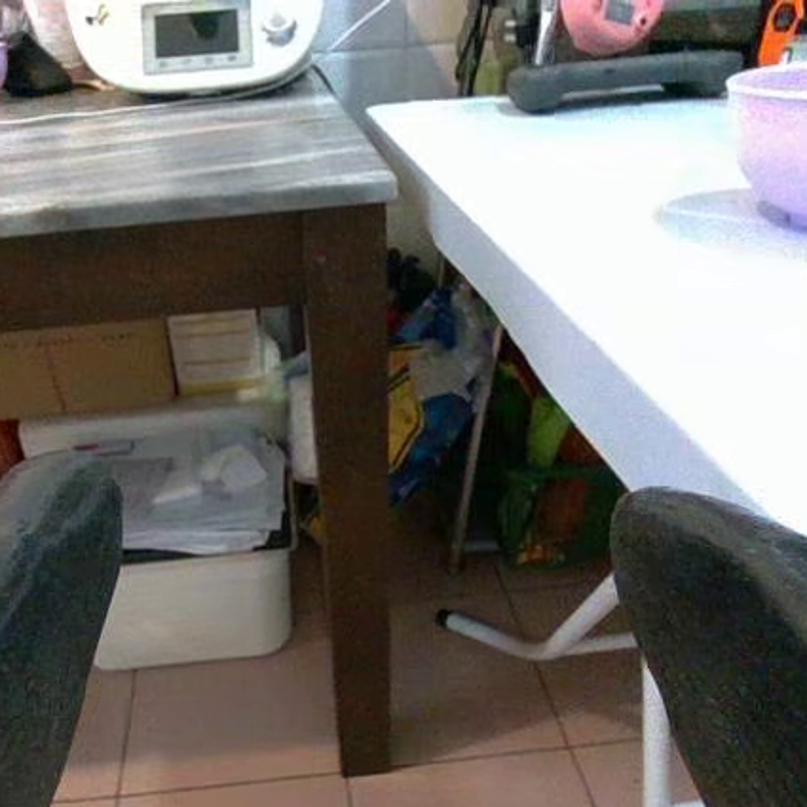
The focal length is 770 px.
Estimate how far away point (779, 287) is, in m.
0.319
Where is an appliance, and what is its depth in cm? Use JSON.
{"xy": [147, 46], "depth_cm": 80.0}
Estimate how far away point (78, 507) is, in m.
0.084
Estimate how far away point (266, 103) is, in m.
0.793
